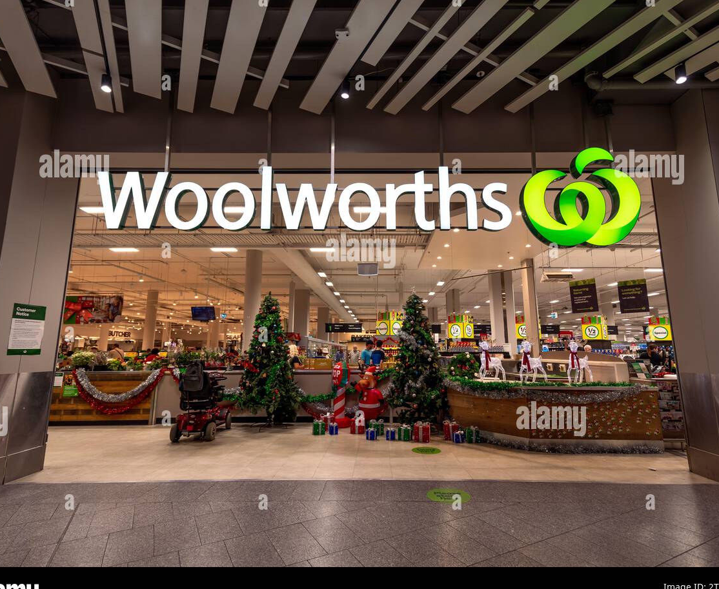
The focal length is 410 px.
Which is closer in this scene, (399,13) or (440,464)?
(399,13)

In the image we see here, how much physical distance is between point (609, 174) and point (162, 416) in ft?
28.3

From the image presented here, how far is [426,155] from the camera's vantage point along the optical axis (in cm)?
515

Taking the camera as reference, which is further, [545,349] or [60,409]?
[545,349]

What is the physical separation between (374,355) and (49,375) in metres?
5.95

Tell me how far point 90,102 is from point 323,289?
15.2 m

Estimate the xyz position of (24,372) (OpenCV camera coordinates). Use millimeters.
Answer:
(-3783, 875, 4646)

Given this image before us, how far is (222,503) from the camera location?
3.82m

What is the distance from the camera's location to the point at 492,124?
509cm

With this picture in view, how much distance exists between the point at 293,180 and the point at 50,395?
4.04 m

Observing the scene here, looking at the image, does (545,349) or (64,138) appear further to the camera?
(545,349)

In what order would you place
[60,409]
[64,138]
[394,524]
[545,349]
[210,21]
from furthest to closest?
[545,349] > [60,409] > [64,138] > [210,21] > [394,524]

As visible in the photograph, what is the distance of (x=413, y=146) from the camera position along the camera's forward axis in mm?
5093

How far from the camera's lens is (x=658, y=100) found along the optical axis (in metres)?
5.01

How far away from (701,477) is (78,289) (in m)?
26.9

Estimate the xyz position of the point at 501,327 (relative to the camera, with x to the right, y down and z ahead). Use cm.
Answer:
(578, 132, 1660)

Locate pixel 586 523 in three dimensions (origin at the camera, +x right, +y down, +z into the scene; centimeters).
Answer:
(186, 188, 341)

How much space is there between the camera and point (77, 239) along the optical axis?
10277mm

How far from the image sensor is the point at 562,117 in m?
5.04

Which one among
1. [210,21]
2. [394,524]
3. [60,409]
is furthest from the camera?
[60,409]

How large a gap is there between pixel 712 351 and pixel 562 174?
2.66 m

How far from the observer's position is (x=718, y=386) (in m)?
4.49

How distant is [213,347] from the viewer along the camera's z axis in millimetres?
27999
